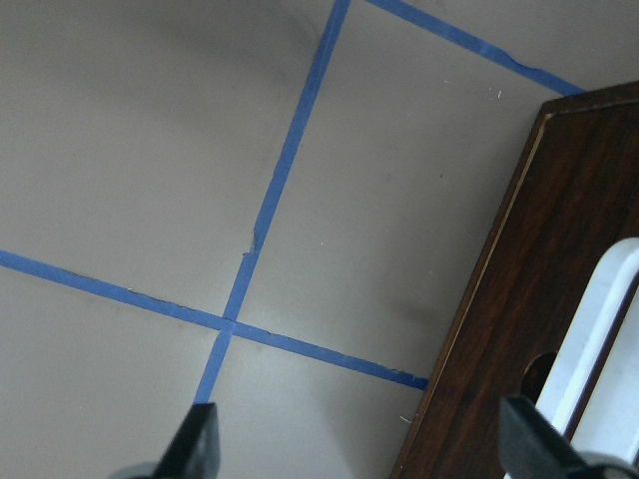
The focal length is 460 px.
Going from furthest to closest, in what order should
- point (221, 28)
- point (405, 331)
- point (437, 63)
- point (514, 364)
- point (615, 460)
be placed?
point (405, 331) > point (437, 63) > point (221, 28) > point (514, 364) > point (615, 460)

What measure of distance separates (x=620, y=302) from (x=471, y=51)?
0.697 feet

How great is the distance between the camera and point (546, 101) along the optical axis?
336 mm

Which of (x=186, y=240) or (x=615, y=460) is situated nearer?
(x=615, y=460)

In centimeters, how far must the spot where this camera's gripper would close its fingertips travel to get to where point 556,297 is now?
15.5

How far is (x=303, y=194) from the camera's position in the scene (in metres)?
0.32

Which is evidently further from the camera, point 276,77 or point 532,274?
point 276,77

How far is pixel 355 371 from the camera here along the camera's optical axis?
13.66 inches

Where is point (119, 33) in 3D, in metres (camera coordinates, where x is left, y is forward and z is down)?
(0.128, 0.286, -0.127)

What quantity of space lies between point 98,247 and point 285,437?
0.629 ft

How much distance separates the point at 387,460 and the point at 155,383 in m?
0.19

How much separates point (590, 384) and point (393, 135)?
0.20 meters

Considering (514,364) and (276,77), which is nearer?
(514,364)

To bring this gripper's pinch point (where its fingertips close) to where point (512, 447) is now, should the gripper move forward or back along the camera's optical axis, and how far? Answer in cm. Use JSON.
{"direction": "back", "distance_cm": 2.4}

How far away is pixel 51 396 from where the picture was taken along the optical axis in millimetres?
315

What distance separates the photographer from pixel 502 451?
143 millimetres

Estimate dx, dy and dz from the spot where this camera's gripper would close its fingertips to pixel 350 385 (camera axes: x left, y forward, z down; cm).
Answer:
(-0.8, 18.8, 5.3)

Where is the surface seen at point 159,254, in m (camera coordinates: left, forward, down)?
(0.112, 0.311, 0.012)

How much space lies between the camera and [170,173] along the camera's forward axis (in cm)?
30.4

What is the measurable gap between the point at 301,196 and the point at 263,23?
114mm

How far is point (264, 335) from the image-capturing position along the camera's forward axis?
0.33m

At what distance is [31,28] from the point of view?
278mm

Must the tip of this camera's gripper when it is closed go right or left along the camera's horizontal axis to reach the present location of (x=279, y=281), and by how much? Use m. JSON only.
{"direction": "left", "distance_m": 0.044}

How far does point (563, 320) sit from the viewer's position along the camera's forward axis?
0.25m

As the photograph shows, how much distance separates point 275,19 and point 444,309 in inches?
9.35

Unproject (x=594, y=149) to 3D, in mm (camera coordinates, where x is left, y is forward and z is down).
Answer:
(-156, 267, -51)

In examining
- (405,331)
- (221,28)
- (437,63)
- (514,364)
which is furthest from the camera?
(405,331)
